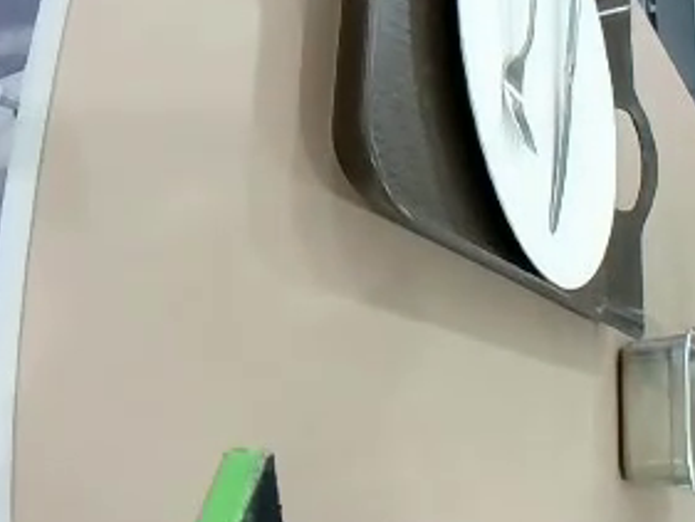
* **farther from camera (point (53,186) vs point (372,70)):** Point (372,70).
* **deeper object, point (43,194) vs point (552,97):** Point (552,97).
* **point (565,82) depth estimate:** 0.532m.
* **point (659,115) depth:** 0.849m.
